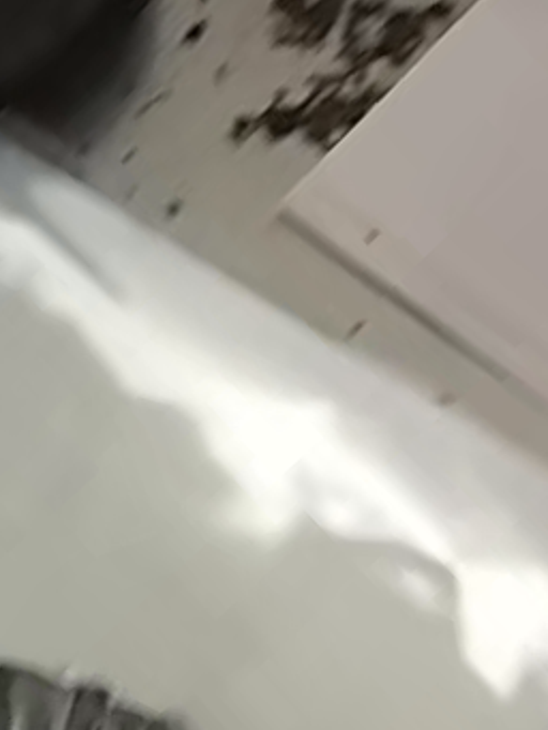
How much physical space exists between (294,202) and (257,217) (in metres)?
0.02

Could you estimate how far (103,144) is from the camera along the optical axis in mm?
546

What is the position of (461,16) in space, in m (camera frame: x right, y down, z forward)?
(0.085, -0.160, 0.583)

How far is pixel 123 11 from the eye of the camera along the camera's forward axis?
0.57 meters

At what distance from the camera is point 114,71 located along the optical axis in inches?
22.66

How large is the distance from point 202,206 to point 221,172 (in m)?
0.02

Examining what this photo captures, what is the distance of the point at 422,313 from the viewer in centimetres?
52.0

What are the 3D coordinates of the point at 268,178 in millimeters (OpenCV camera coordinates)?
(-3, -81, 541)

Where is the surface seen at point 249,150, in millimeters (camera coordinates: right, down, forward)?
(-12, -95, 547)

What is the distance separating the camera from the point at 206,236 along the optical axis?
20.81 inches

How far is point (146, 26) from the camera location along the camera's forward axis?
578 mm

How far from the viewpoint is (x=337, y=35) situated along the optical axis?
0.58 metres

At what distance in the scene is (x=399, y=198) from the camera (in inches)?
21.22

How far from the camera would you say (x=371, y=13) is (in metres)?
0.59

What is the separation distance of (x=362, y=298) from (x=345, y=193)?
0.05 meters
